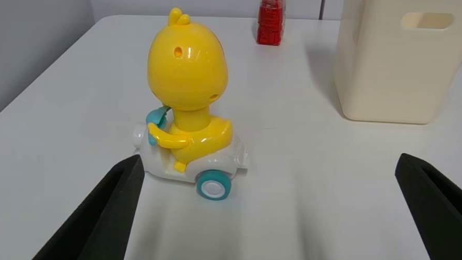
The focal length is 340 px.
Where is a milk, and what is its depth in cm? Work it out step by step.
Pixel: (270, 16)
Opposite edges: (257, 15), (283, 17)
Apparent size = sqrt((283 - 257)**2 + (17 - 15)**2) = 26 px
Real size ~ 3.6 cm
Depth = focal length * real size / apparent size = 340 * 3.6 / 26 = 47.1 cm
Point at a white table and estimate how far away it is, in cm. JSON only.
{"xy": [14, 144], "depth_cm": 29.9}
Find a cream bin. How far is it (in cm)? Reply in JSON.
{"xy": [405, 66], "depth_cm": 29.4}
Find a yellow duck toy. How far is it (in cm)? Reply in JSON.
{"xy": [186, 103], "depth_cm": 21.5}
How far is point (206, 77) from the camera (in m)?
0.206
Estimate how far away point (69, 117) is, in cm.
33.3
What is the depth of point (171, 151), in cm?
24.4
